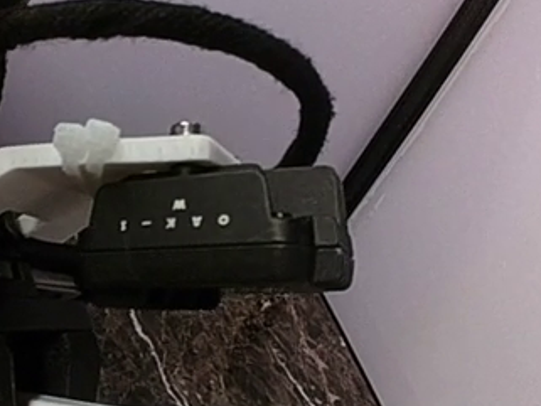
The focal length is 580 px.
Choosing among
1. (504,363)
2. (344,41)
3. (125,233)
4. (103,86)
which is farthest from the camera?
(344,41)

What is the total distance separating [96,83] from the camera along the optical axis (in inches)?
25.51

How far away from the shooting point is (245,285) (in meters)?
0.105

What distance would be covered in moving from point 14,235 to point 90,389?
0.051 m

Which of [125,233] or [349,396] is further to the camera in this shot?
[349,396]

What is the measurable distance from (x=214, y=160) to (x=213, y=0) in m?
0.585

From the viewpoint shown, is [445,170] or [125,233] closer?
[125,233]

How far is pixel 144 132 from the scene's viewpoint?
27.95 inches

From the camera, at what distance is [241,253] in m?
0.102

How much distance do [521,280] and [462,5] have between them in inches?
15.59

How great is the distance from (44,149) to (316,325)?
2.253 ft

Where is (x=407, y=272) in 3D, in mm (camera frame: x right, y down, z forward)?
(187, 91, 771)

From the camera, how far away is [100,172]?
0.368ft

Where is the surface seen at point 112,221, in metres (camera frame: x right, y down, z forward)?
(-0.031, 0.003, 0.110)

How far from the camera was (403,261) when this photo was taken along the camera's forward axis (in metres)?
0.779

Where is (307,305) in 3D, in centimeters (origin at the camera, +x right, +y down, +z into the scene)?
(5.3, 14.4, 80.2)

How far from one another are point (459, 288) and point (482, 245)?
0.203 feet

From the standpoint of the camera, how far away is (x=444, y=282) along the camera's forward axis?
713 millimetres

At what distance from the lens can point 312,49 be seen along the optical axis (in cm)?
73.4

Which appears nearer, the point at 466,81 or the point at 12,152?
the point at 12,152

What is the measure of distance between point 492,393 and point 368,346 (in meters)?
0.217

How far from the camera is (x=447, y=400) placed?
0.653m

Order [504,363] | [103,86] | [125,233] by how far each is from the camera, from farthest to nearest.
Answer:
[103,86] → [504,363] → [125,233]
